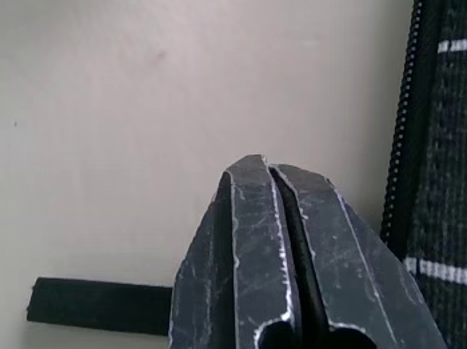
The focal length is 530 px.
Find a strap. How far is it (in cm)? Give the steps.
Location: (95, 305)
Edges: (96, 330), (101, 281)
Size in pixels = √((101 - 96)² + (330 - 281)²) = 49 px
Real size ≈ 1.1 cm
Distance = focal length · real size / size in pixels = 530 · 1.1 / 49 = 11.9 cm
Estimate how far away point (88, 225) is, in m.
0.135
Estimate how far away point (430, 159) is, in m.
0.103
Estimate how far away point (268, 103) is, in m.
0.131
